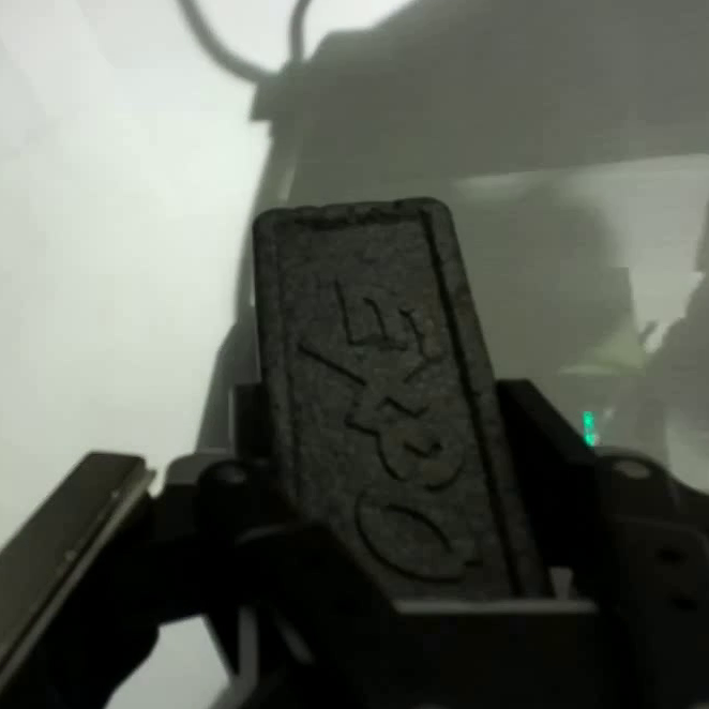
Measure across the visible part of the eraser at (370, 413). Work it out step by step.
True size ≈ 4.6 cm
Endpoints: (272, 440), (493, 381)
Apparent size = sqrt((493 - 272)^2 + (440 - 381)^2) = 229 px
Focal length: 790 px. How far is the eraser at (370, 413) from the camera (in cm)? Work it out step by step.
Distance = focal length * true size / apparent size = 790 * 4.6 / 229 = 15.9 cm
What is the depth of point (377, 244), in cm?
17.6
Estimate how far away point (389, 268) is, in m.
0.173
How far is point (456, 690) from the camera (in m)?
0.076
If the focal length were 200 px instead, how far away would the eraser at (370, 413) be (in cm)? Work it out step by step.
Distance = focal length * true size / apparent size = 200 * 4.6 / 229 = 4.0 cm
